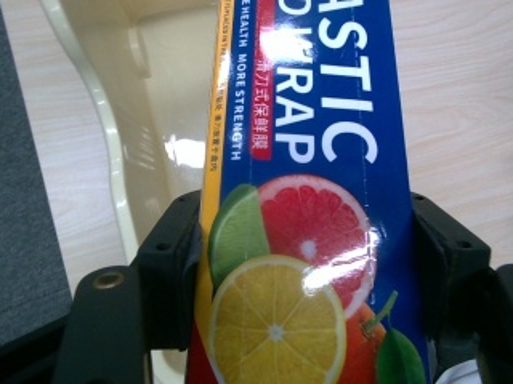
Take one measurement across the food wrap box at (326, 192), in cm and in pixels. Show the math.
Physical size ≈ 5.3 cm
Edge pixels: (204, 192), (409, 192)
Size in the image = 409 - 204 = 205 px
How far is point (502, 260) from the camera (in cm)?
43.2
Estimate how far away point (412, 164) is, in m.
0.42
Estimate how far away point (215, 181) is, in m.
0.09
